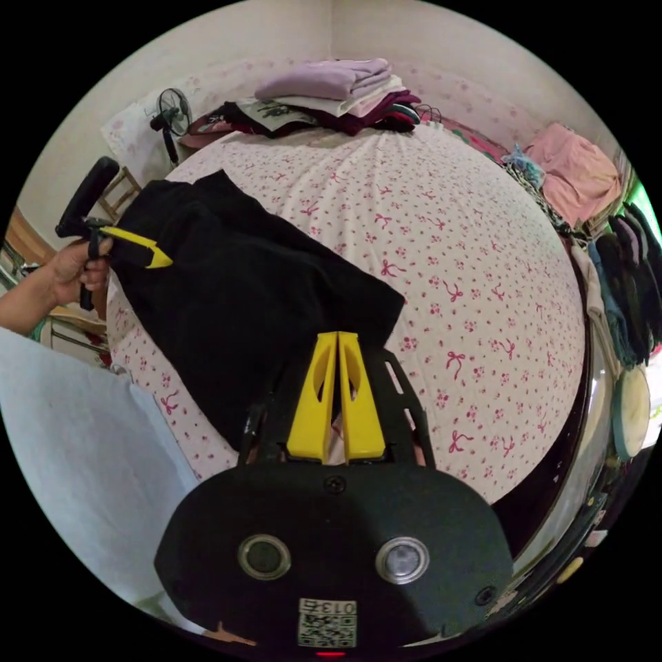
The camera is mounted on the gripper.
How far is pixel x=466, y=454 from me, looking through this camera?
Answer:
163 mm
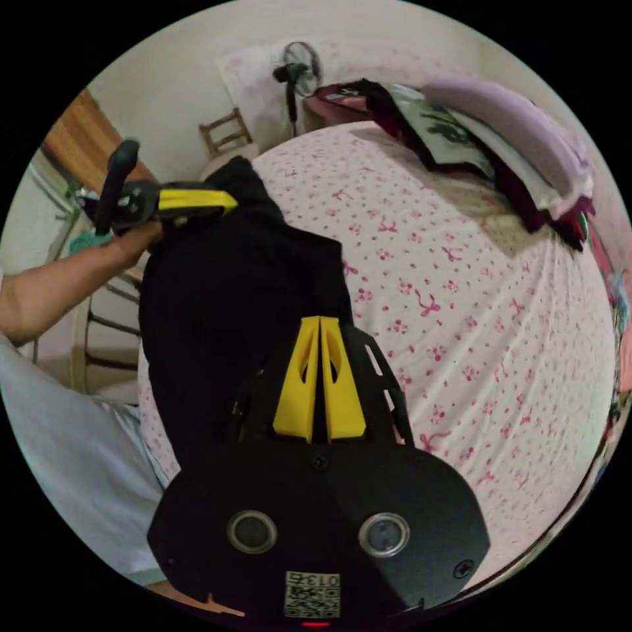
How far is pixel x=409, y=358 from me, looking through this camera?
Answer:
162 mm
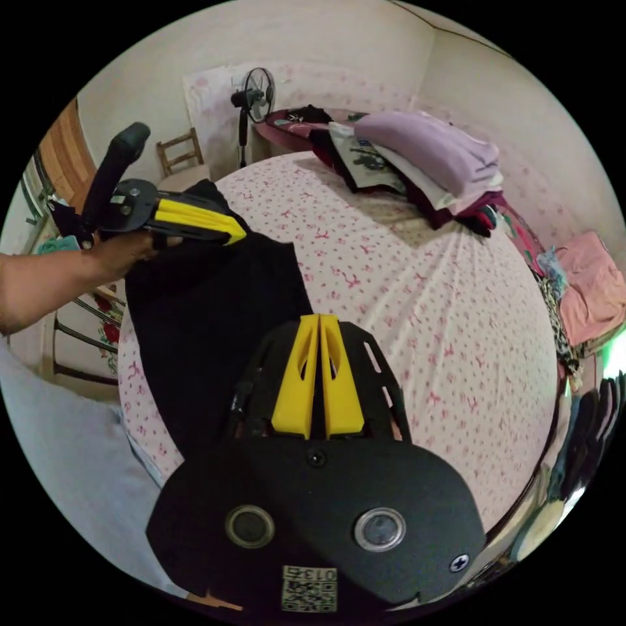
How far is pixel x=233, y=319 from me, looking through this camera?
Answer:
223 mm
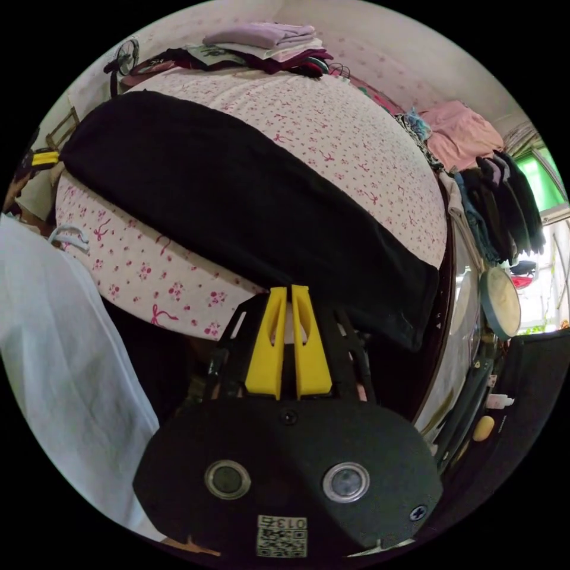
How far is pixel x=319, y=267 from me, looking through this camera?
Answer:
191 mm
